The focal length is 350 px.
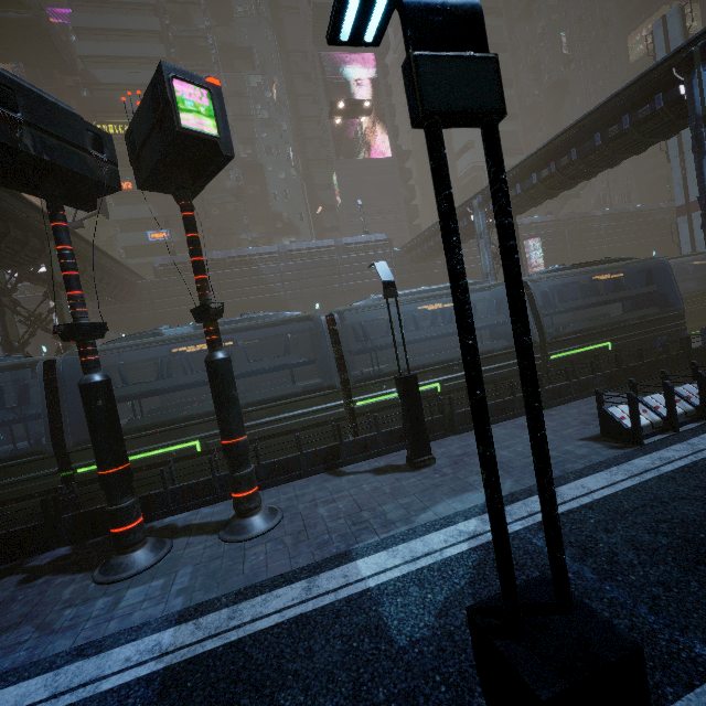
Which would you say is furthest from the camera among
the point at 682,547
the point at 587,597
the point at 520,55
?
the point at 520,55

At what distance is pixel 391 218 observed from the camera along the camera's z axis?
1972 inches

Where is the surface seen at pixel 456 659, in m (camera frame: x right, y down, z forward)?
(1.18, 3.49, 4.02)

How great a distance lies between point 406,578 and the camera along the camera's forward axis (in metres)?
5.44

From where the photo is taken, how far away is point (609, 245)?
46.6m

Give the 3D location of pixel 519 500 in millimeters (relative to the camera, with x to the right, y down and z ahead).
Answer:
(3303, 2930, 7023)

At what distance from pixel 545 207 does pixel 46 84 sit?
63623 mm

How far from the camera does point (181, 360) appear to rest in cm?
1114

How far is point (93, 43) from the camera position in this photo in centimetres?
3897

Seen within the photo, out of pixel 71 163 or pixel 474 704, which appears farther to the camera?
pixel 71 163

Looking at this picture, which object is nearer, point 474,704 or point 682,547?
point 474,704

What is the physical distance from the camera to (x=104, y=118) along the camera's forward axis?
39594mm

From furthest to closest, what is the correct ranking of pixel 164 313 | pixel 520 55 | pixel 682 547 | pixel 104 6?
1. pixel 520 55
2. pixel 104 6
3. pixel 164 313
4. pixel 682 547

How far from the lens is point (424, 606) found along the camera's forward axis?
485cm

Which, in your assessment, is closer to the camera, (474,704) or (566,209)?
(474,704)

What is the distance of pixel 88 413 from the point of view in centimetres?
701

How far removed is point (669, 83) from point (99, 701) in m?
23.8

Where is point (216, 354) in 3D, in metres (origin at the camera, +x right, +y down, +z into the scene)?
(-2.96, 0.04, 7.67)

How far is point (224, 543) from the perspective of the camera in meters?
7.45

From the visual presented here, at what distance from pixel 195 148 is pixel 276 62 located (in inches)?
2111

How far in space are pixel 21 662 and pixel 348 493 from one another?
19.7ft

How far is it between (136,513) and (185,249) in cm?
4090

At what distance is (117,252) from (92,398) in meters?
44.2
